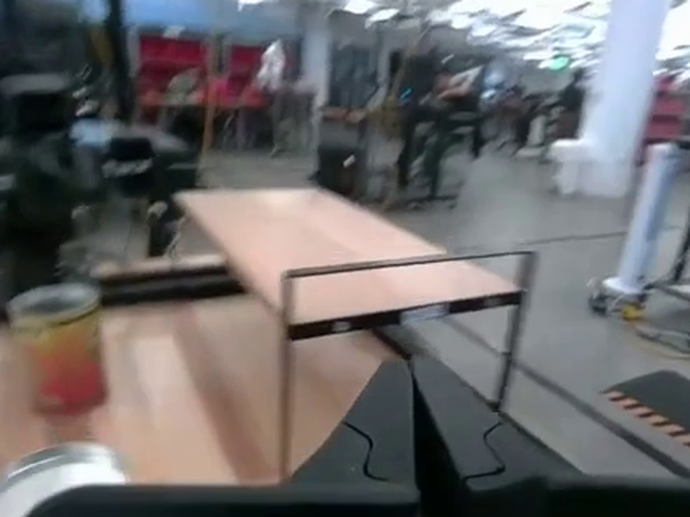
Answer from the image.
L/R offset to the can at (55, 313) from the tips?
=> Left by 25.6 centimeters
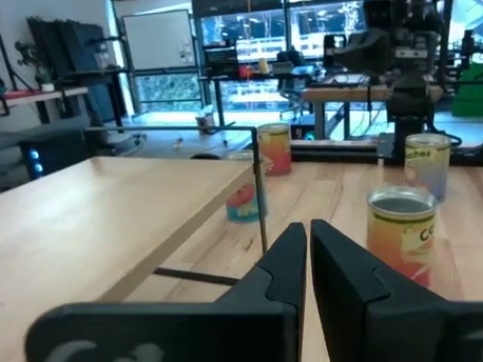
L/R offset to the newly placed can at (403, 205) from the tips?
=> Right by 11.5 centimeters
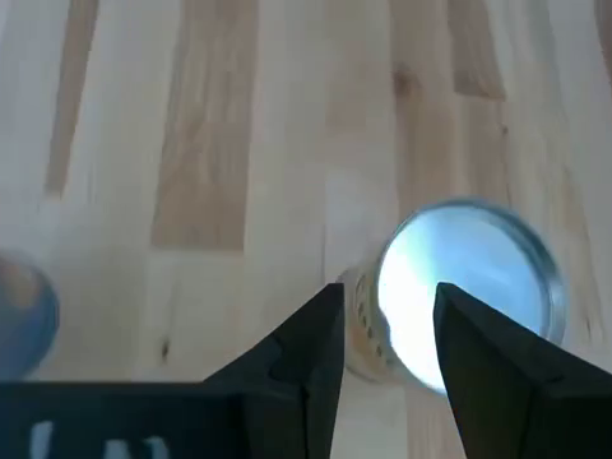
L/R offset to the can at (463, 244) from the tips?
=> Right by 2.7 centimeters
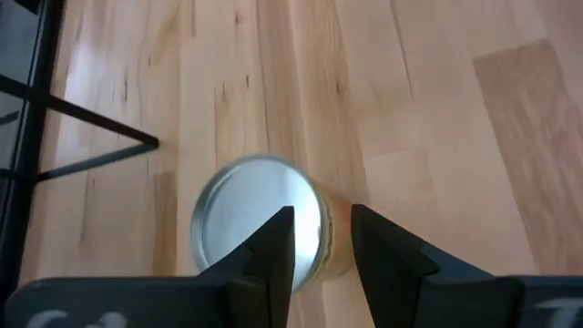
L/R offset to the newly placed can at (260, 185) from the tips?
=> Left by 2.6 centimeters
